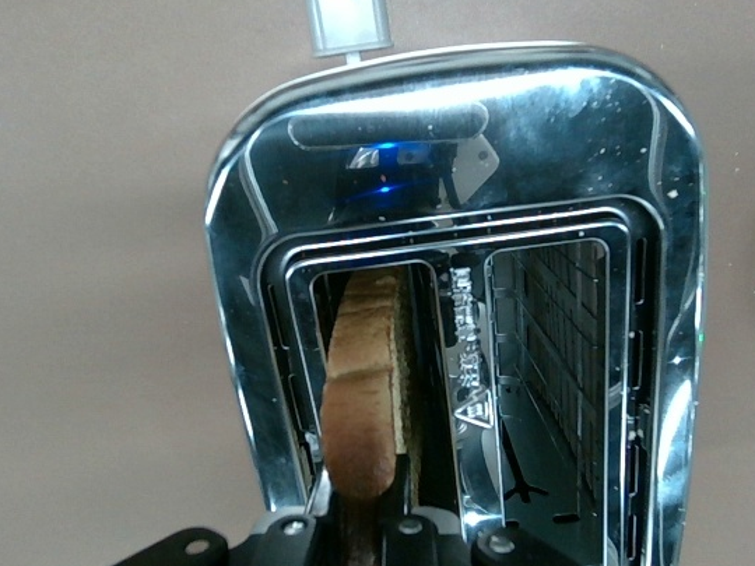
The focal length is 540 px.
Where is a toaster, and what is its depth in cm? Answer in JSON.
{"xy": [526, 175], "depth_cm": 15.1}
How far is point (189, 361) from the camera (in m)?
0.368
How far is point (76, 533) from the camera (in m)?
0.413
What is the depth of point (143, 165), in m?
0.323
